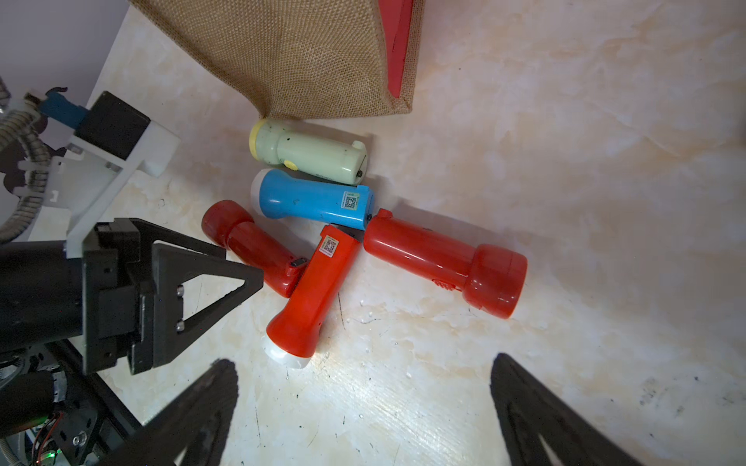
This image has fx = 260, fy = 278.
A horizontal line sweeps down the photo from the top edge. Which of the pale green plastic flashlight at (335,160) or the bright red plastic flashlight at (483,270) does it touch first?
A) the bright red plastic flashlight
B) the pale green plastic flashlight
B) the pale green plastic flashlight
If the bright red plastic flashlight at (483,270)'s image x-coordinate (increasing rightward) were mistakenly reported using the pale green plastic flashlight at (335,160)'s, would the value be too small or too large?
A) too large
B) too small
B) too small
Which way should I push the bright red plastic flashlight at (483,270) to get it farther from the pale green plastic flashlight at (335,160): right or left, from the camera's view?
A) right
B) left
A) right
